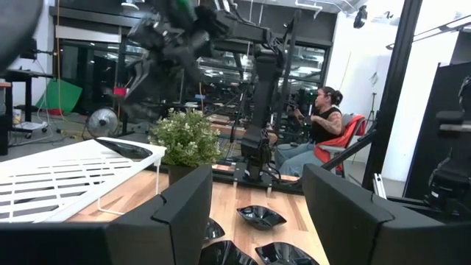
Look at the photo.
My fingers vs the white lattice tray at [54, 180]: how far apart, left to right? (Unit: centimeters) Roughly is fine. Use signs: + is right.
-24
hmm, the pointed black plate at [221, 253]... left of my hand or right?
left
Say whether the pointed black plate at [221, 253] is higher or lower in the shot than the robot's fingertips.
lower
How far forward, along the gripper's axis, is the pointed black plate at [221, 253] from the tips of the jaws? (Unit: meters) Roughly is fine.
0.20
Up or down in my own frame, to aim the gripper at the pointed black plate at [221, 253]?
down
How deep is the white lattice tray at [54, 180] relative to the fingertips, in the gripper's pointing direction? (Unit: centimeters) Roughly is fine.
16
